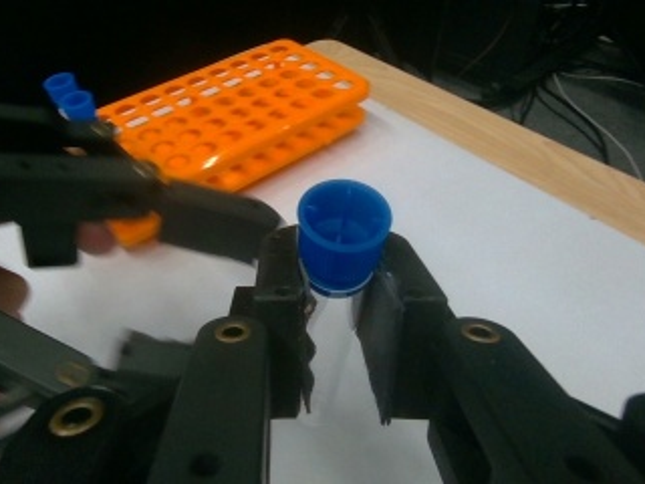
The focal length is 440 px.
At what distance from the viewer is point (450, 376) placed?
0.068 meters

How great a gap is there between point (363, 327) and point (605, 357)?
0.736 ft

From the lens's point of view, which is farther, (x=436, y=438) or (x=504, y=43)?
(x=504, y=43)

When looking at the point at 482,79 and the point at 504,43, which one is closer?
the point at 504,43

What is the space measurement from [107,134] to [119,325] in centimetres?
16.2

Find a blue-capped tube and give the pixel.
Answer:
(343, 236)

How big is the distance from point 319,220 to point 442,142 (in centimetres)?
33.2

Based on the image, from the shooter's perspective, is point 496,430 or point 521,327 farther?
point 521,327

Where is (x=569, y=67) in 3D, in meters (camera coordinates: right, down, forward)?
(0.950, -0.676, 1.766)

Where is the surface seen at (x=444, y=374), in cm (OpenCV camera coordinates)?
(1.9, 2.1, 7.2)

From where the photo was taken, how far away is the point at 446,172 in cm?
36.6

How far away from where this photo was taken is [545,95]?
5.383ft

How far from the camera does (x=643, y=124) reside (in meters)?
1.519

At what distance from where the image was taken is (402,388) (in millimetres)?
82

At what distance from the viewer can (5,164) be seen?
117 mm

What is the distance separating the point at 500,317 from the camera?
0.274 metres

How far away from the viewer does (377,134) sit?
401 millimetres

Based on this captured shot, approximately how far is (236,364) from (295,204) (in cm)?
28.1
